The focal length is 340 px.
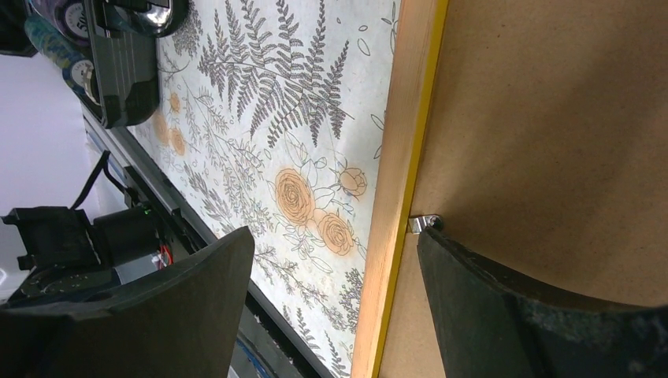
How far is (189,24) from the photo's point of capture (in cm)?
26.1

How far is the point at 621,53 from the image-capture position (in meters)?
0.10

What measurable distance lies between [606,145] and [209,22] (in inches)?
9.70

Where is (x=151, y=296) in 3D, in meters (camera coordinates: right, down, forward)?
(-0.041, 0.023, 0.075)

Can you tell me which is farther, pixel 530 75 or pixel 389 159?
pixel 389 159

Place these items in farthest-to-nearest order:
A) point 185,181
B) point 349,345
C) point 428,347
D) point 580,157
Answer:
point 185,181 > point 349,345 > point 428,347 > point 580,157

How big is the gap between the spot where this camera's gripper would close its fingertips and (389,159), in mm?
43

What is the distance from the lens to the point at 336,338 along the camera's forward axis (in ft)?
0.78

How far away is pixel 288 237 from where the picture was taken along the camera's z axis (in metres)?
0.24

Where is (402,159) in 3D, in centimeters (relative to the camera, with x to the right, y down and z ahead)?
(2.9, -1.5, 15.1)

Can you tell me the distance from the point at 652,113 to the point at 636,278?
0.178 ft

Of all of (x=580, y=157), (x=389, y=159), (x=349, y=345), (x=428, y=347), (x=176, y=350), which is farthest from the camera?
(x=349, y=345)

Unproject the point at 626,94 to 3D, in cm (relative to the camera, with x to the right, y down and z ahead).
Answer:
(8.4, -2.9, 9.8)

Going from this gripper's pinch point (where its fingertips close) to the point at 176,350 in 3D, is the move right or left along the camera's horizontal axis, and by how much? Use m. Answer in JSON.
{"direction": "left", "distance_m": 0.037}

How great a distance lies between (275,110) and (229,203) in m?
0.11

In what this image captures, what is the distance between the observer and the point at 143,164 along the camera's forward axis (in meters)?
0.44

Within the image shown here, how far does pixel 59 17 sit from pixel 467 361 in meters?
0.37

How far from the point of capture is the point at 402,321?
0.610 ft

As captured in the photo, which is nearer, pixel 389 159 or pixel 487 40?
pixel 487 40

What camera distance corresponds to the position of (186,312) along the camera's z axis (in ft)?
0.28

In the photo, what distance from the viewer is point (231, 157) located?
0.27 m

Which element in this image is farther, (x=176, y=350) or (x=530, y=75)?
(x=530, y=75)

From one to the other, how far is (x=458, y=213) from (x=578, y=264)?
0.05 meters

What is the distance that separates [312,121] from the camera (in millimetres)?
197

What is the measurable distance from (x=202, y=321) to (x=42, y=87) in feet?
2.08

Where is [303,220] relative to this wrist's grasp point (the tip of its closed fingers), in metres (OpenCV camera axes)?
(-0.022, 0.000, 0.078)

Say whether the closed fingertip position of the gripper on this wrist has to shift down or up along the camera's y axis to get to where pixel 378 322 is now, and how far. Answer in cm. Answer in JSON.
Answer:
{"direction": "down", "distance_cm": 5.6}
